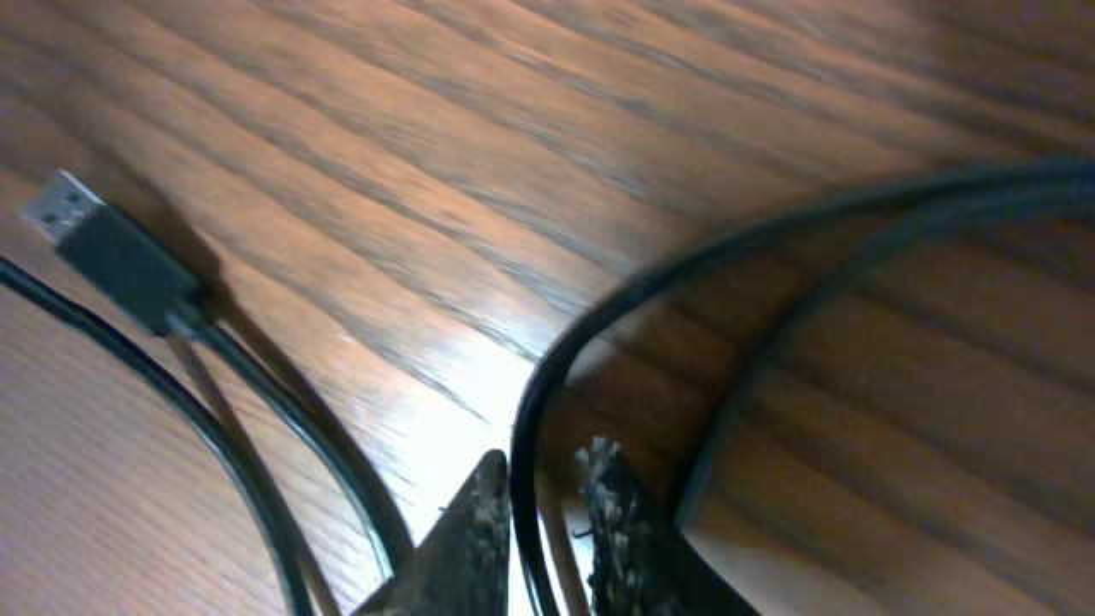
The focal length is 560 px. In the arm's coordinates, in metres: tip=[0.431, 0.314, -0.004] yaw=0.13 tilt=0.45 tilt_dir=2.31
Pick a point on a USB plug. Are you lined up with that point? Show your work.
USB plug: at (108, 247)
Going straight down, the gripper lands at: (548, 499)
Gap right in the image ≈ -0.089 m
Gap up in the image ≈ 0.045 m
Image right, in the arm's axes = (cos(yaw), sin(yaw)) = (cos(0.13), sin(0.13)) = (0.992, 0.130)
Image up, in the arm's axes = (-sin(yaw), cos(yaw)) = (-0.130, 0.992)
Move = gap right * image right + gap up * image up = -0.089 * (0.992, 0.130) + 0.045 * (-0.130, 0.992) = (-0.094, 0.033) m
Target = tip + move = (0.431, 0.314) + (-0.094, 0.033) = (0.337, 0.347) m
Length of the move = sqrt((-0.094)^2 + 0.033^2) = 0.100 m
Lined up (within 0.02 m)? 0.100 >= 0.02, so no
